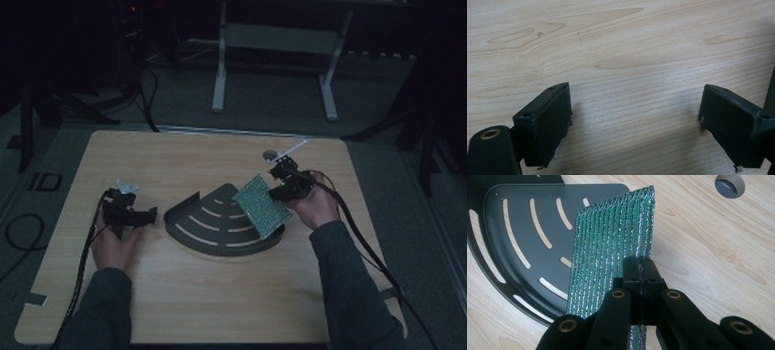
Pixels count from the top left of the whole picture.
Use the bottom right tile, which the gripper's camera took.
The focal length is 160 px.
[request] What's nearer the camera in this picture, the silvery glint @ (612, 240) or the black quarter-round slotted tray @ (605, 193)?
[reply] The silvery glint.
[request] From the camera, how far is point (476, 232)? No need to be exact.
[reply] Approximately 219 mm.
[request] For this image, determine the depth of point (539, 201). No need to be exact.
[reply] Approximately 238 mm.
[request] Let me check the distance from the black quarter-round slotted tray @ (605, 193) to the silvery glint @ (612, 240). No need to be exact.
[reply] Approximately 140 mm.
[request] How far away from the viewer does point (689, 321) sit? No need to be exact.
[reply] Approximately 56 mm.
